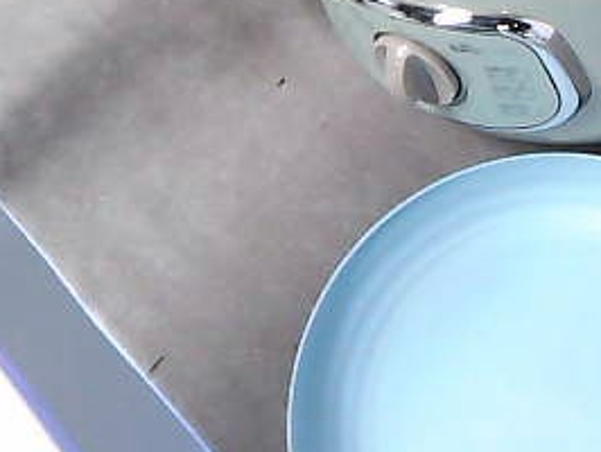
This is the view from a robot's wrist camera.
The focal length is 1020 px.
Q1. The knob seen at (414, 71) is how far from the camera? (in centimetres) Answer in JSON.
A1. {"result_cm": 40}

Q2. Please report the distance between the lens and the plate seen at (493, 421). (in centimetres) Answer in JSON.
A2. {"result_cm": 40}

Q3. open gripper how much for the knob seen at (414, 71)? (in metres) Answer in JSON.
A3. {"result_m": 0.04}

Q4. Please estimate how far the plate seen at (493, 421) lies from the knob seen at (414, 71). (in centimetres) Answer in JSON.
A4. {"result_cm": 14}

